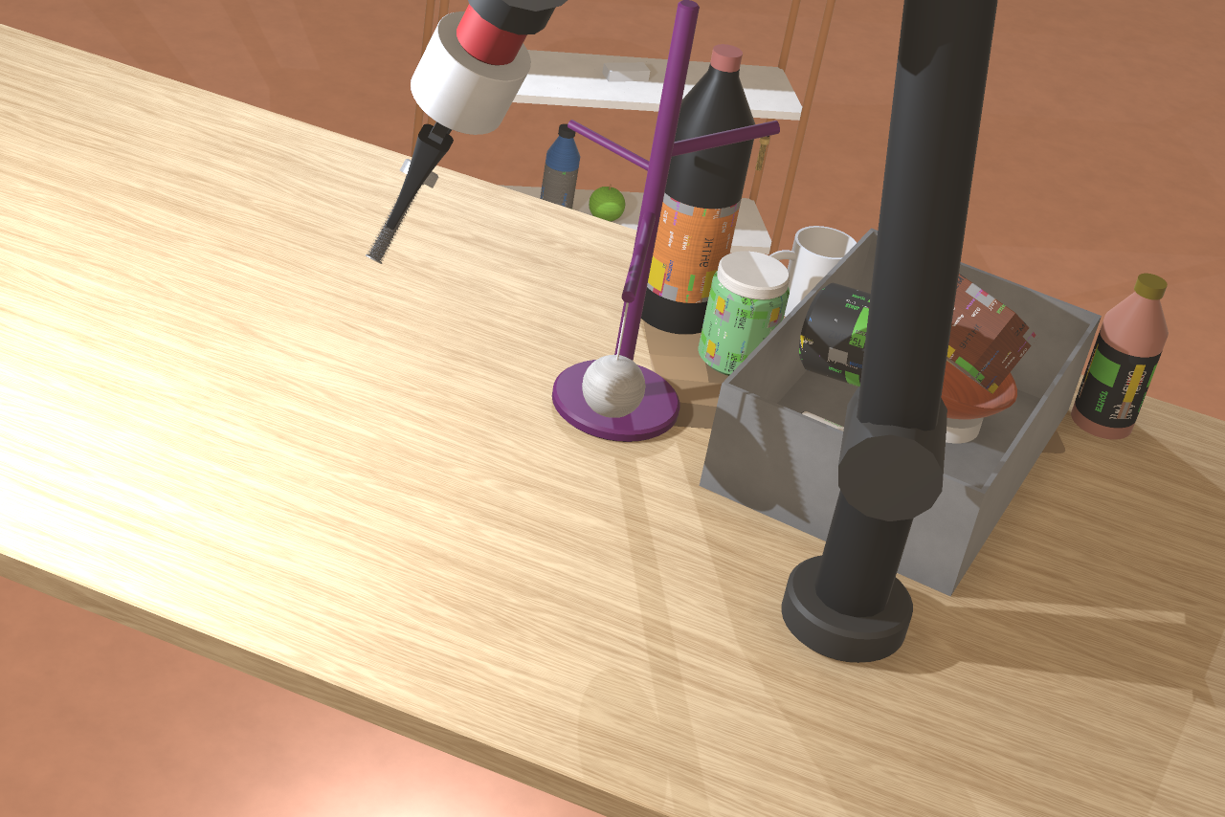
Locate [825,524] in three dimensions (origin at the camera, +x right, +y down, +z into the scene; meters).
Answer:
(0.198, 0.108, 1.787)

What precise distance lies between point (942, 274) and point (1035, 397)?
623 mm

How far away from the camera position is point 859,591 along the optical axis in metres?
1.642

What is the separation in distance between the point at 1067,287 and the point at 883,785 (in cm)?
272.0

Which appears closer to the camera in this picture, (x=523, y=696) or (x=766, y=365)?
(x=523, y=696)

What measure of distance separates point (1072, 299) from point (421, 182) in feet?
9.229

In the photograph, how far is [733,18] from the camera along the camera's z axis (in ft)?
16.429

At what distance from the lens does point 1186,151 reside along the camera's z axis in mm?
4754

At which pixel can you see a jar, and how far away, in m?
(742, 308), 1.947 m

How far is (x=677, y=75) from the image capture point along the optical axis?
170.8cm

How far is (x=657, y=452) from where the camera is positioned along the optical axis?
1.872 m

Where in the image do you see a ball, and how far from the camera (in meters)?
(613,386), 1.693 meters

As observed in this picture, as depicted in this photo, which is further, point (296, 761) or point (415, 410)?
point (296, 761)

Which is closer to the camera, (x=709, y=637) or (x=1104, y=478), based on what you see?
(x=709, y=637)

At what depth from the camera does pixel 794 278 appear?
2087mm

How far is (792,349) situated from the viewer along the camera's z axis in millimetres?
1939

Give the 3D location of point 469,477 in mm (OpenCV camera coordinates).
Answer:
(-134, 65, 1794)

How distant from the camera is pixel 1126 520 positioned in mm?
1896

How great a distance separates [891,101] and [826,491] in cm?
311.8
